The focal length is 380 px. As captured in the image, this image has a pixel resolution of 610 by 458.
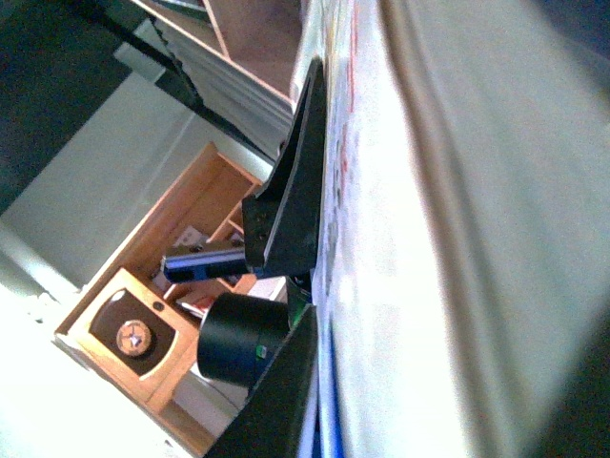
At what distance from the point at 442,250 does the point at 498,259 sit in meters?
0.012

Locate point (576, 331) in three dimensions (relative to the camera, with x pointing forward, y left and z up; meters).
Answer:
(0.065, -0.047, -0.017)

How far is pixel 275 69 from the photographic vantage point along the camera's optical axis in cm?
76.4

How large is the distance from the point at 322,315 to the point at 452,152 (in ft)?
0.173

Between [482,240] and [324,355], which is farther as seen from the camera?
[324,355]

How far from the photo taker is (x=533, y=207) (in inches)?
3.04

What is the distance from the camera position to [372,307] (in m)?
0.072

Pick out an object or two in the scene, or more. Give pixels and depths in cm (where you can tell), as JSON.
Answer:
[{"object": "pale-covered book", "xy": [437, 248], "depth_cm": 6.3}, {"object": "orange-brown cabinet", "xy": [172, 287]}]

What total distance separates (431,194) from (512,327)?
2.6 cm

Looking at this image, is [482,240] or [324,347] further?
[324,347]

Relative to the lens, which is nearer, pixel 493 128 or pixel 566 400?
pixel 566 400

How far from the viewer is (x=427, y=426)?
61 mm

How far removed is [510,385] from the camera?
0.056 meters

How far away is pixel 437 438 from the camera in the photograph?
0.058m

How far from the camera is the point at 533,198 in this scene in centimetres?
7.9

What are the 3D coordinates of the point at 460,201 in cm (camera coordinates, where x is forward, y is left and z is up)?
(7.0, -2.9, 0.6)

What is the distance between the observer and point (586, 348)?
0.063 meters
